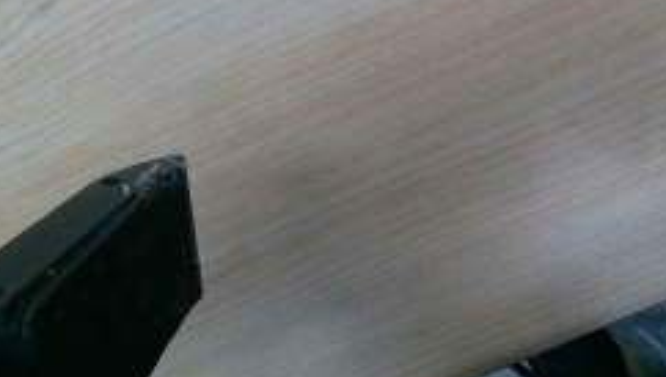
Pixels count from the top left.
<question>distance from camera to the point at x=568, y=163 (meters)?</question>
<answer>Roughly 0.114 metres.</answer>
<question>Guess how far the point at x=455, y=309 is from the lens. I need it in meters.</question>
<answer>0.126 metres.</answer>
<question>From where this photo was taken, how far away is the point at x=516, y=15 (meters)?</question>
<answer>Its depth is about 0.108 metres.</answer>
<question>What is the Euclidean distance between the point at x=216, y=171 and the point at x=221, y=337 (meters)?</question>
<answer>I'd say 0.037 metres.</answer>
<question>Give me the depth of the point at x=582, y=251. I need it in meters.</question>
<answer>Roughly 0.119 metres from the viewpoint.</answer>
